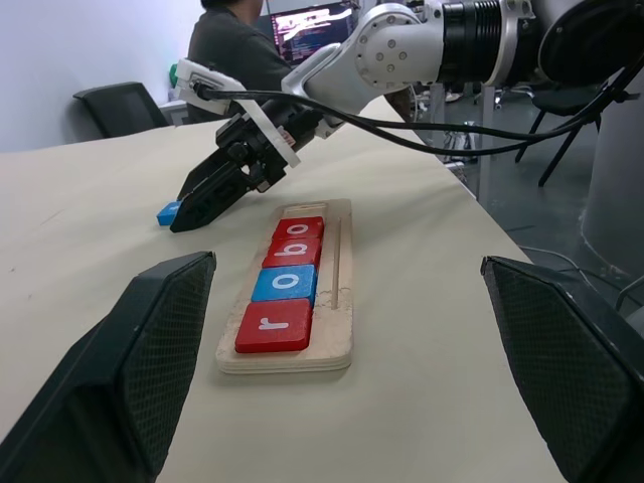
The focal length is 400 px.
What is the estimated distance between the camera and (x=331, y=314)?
20.4cm

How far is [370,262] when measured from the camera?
25.7cm

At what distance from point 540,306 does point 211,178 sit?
28.7cm

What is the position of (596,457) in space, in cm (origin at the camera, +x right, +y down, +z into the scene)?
(4.4, 3.4, 6.2)

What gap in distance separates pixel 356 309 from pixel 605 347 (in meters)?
0.159

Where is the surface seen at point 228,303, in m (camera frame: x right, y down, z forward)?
(-0.057, 0.036, 0.242)

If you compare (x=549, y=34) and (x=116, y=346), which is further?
(x=549, y=34)

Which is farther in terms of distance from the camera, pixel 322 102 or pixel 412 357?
pixel 322 102

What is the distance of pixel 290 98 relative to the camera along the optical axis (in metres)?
0.295

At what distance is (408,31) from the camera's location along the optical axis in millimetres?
275

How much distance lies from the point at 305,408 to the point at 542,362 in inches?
4.39

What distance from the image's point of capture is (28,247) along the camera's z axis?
37.1cm

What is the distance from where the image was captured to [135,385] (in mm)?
61

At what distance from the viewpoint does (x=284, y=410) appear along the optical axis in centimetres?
16.5

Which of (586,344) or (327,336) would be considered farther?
(327,336)

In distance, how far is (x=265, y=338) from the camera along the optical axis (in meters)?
0.187

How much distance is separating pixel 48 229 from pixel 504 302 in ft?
1.476

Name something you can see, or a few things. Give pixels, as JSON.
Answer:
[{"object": "person", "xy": [233, 52]}, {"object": "screen", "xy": [313, 20]}]
